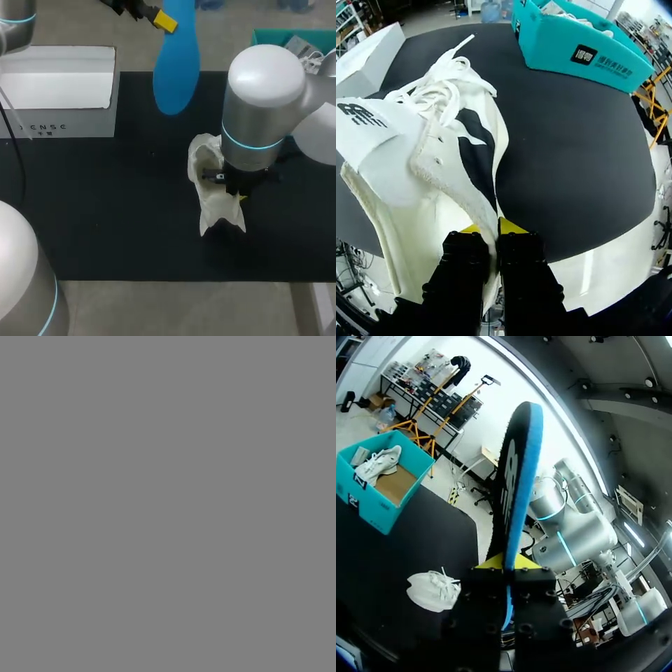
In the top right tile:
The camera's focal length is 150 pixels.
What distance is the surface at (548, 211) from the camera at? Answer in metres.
0.240 metres.

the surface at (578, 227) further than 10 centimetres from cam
Yes.

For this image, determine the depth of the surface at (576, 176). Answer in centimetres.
25.6 centimetres.

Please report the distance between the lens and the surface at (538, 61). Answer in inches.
10.5 inches.

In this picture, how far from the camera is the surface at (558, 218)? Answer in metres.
0.240 metres.

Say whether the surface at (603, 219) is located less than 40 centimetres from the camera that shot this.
Yes.

